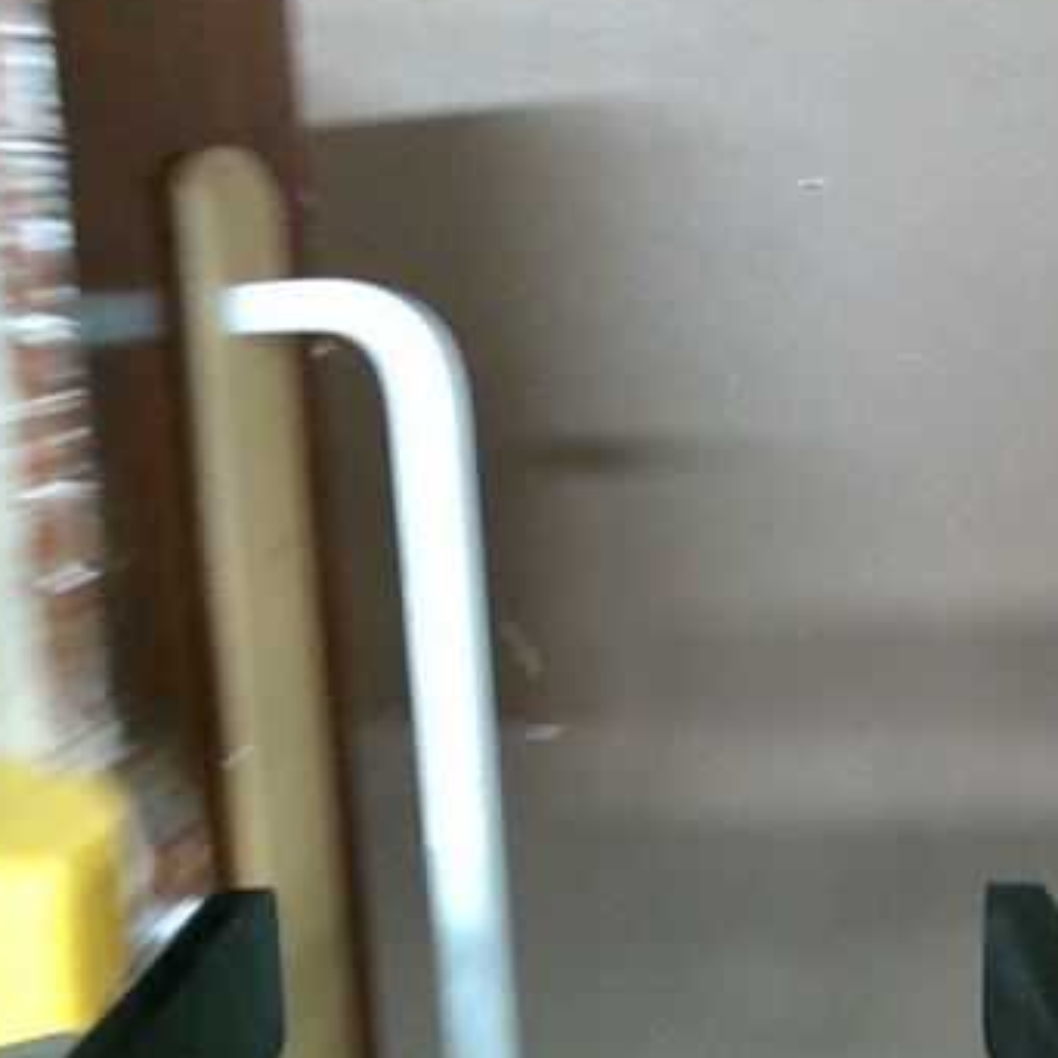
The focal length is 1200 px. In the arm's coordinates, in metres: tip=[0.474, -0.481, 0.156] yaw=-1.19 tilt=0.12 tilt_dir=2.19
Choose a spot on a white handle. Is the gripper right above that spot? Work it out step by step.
White handle: pixel (406, 341)
Going straight down, the gripper lands at: (738, 624)
Offset right in the picture ≈ -0.034 m
Offset up in the picture ≈ 0.079 m
Picture right, in the arm's axes = (cos(yaw), sin(yaw)) = (cos(-1.19), sin(-1.19)) = (0.372, -0.928)
Picture up, in the arm's axes = (-sin(yaw), cos(yaw)) = (0.928, 0.372)
Move = offset right · picture right + offset up · picture up = -0.034 · (0.372, -0.928) + 0.079 · (0.928, 0.372) = (0.061, 0.061) m
New position = tip + move = (0.474, -0.481) + (0.061, 0.061) = (0.535, -0.420) m
Length of the move = √(0.061² + 0.061²) = 0.086 m
Lined up (within 0.02 m)? 0.086 ≥ 0.02, so no
